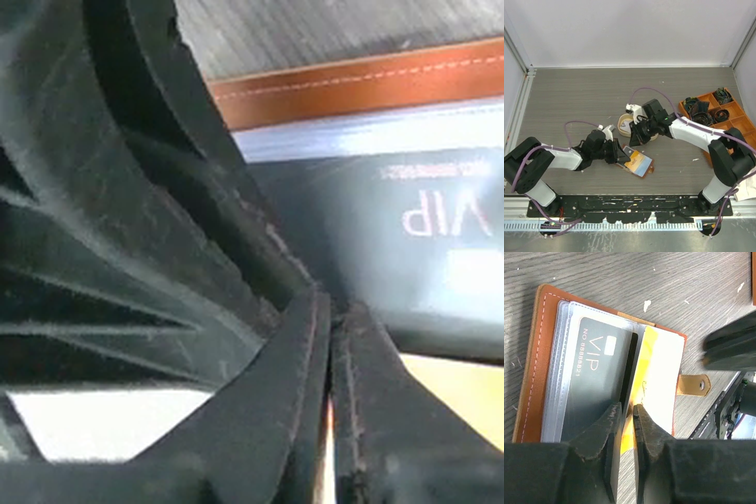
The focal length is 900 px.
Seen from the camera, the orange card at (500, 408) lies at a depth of 186 millimeters.
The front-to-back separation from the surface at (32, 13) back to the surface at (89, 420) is 184 millimeters.
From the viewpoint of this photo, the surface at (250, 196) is 184 millimeters away.
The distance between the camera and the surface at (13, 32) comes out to 109 millimeters.
